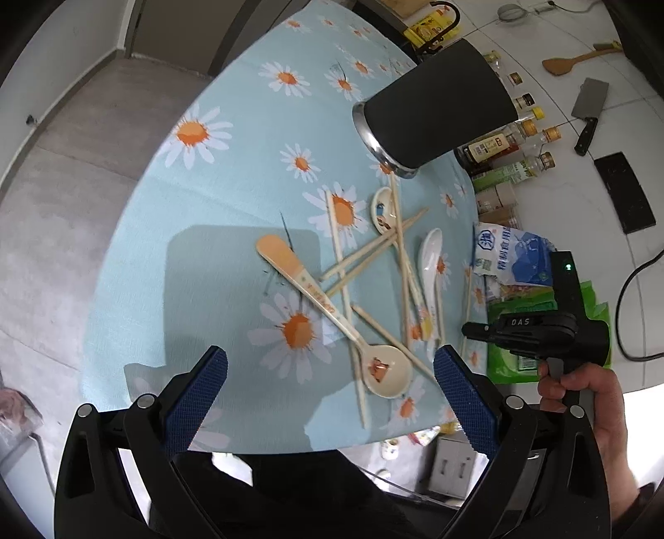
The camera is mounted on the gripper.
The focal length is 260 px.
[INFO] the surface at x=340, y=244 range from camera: 20.0 centimetres
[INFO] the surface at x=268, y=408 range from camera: 13.8 centimetres
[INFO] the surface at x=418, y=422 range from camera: 22.0 centimetres
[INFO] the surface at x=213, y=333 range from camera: 12.9 centimetres
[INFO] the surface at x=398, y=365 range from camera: 20.2 centimetres
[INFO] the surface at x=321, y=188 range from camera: 20.1 centimetres
